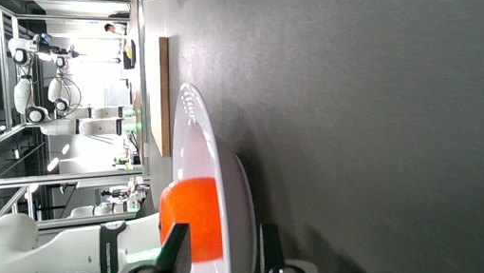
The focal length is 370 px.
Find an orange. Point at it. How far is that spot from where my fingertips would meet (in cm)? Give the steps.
Where the fingertips would meet: pixel (215, 254), depth ≈ 16.4 cm
Orange: pixel (190, 200), depth ≈ 27.2 cm
Forward = object depth - fingertip depth = 27.2 - 16.4 = 10.8 cm
Right of the fingertips ≈ -2.6 cm
Down from the fingertips ≈ -0.1 cm
Straight-line distance = √(forward² + right² + down²) = √(10.8² + (-2.6)² + (-0.1)²) = 11.1 cm
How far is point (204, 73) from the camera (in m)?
0.39
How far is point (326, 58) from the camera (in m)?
0.16
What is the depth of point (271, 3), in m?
0.21
